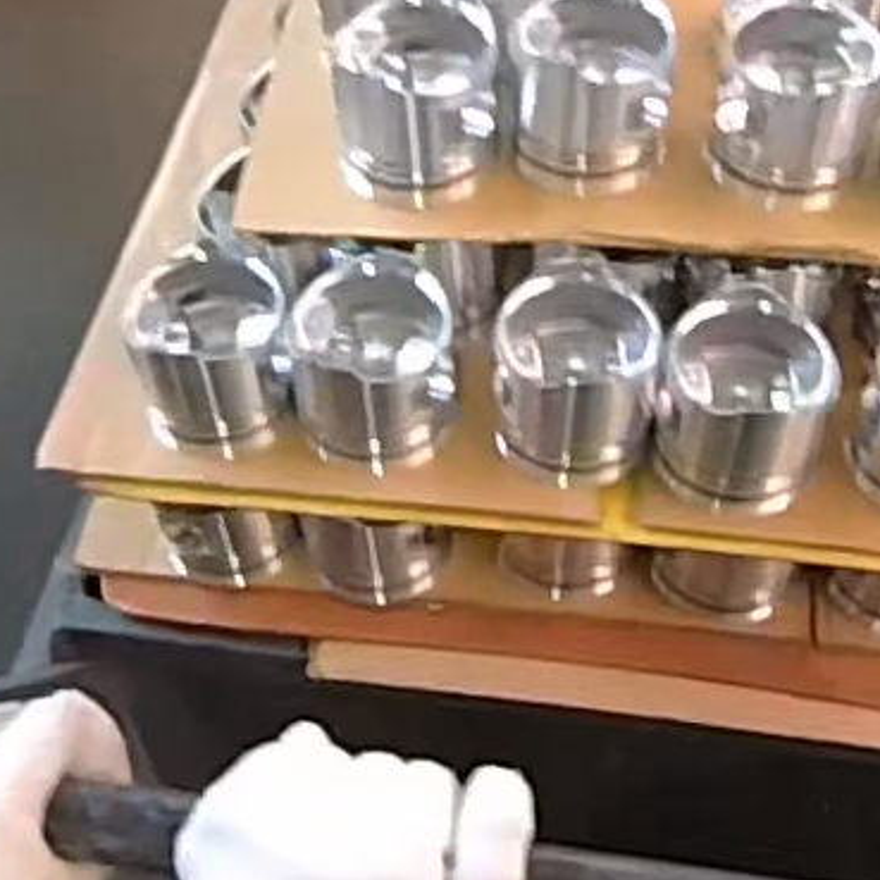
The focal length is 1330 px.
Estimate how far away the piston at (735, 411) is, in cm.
72.8
